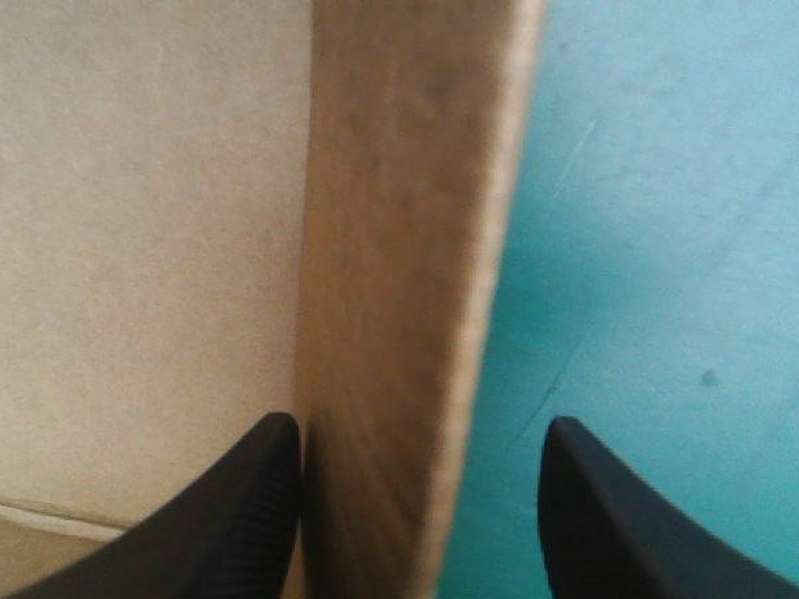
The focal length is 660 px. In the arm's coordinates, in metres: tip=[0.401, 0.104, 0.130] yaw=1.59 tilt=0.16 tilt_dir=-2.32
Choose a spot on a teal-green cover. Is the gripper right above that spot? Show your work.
Teal-green cover: pixel (682, 267)
Spot straight below the gripper: (439, 371)
Gap right in the picture ≈ 0.056 m
Gap up in the picture ≈ 0.029 m
Picture right, in the arm's axes = (cos(yaw), sin(yaw)) = (cos(1.59), sin(1.59)) = (-0.019, 1.000)
Picture up, in the arm's axes = (-sin(yaw), cos(yaw)) = (-1.000, -0.019)
Move = gap right * picture right + gap up * picture up = 0.056 * (-0.019, 1.000) + 0.029 * (-1.000, -0.019) = (-0.030, 0.055) m
Target = tip + move = (0.401, 0.104) + (-0.030, 0.055) = (0.371, 0.159) m
Distance to move = sqrt((-0.030)^2 + 0.055^2) = 0.063 m
Lined up (within 0.02 m)? 0.063 >= 0.02, so no
